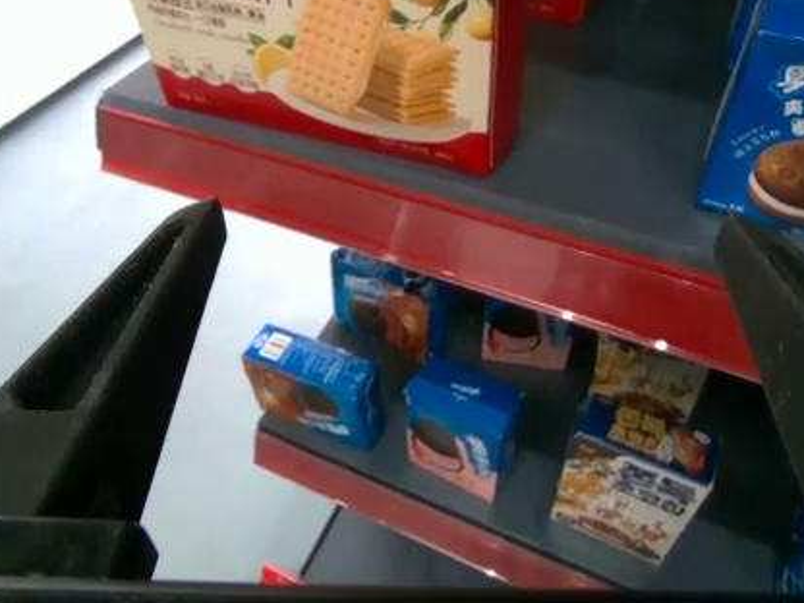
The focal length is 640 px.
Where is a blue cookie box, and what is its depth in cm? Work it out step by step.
Position in the image: (314, 362)
Edge pixels: (246, 354), (381, 411)
Size in pixels = sqrt((381 - 246)^2 + (411 - 354)^2) = 147 px
Real size ≈ 14.8 cm
Distance from the camera = focal length * real size / size in pixels = 640 * 14.8 / 147 = 64.4 cm
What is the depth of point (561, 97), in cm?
37.5
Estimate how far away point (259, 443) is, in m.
0.685
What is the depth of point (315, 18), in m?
0.295
